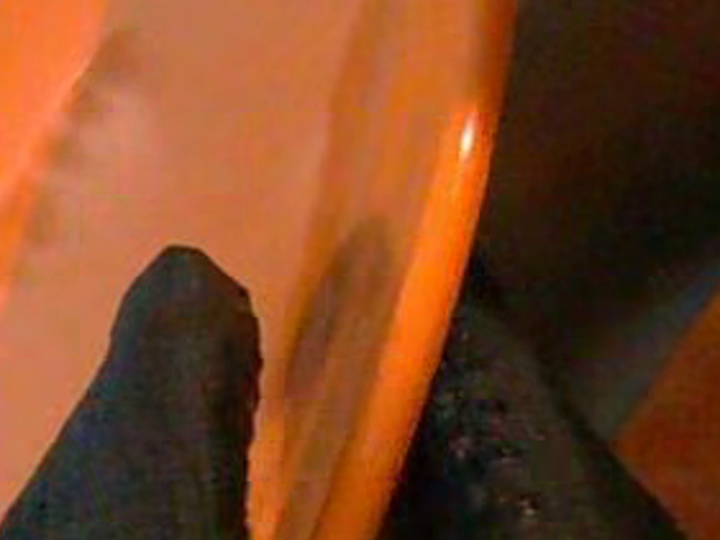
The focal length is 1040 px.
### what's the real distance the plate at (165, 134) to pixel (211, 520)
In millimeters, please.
Around 146 millimeters.

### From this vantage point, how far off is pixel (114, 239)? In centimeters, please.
Around 20.2 centimeters.

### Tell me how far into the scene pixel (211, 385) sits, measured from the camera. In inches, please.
Around 2.8 inches.

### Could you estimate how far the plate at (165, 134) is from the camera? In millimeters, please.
Around 199 millimeters.

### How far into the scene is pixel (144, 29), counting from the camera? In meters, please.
Around 0.214 meters.

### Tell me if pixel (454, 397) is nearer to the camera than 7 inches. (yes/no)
Yes.

